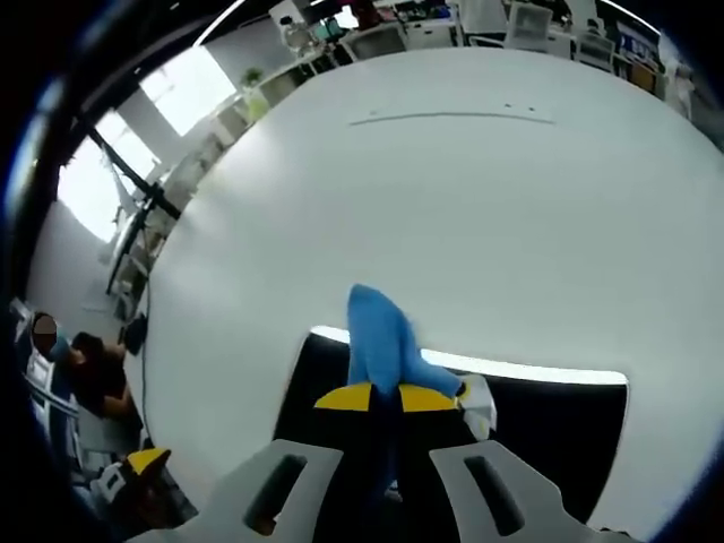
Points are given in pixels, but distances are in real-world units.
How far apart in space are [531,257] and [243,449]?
27.7 centimetres

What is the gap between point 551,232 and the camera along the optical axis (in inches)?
5.67

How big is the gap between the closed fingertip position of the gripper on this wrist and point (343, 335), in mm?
47

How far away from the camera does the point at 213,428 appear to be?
0.524 ft

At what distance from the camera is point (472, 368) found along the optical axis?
0.121 meters

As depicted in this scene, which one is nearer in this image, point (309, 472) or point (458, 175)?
point (309, 472)

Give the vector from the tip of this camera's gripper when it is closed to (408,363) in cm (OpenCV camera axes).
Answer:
(0.6, -1.2, -1.3)

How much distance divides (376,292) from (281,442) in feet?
0.307

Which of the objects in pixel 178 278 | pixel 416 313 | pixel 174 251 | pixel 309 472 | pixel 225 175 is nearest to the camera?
pixel 309 472

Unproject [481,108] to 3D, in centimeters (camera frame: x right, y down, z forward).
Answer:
(14.7, -23.4, 24.4)

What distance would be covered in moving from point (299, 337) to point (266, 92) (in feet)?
12.635

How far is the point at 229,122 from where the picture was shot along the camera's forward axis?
9.729 feet

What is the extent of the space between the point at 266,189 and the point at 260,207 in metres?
0.039

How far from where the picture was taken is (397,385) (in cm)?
10.6

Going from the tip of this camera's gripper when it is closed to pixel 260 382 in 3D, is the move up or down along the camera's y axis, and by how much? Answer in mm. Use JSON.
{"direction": "down", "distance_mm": 32}

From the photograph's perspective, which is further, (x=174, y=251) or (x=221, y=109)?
(x=221, y=109)

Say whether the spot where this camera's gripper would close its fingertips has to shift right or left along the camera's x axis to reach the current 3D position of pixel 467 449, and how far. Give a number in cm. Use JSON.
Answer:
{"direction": "right", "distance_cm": 1.8}

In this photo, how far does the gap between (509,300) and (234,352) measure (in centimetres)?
23.3

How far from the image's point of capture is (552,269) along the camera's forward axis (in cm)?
13.3

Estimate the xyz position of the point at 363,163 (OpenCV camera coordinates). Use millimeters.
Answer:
(-13, -129, 250)

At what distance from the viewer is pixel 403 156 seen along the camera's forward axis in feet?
0.769

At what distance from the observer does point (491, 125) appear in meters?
0.221

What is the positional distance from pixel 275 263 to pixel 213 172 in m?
0.511

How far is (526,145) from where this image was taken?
0.190 metres

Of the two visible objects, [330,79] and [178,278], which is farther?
[330,79]

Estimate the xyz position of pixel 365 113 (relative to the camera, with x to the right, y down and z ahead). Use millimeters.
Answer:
(-14, -266, 322)

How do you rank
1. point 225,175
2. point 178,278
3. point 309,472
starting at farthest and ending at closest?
point 225,175, point 178,278, point 309,472
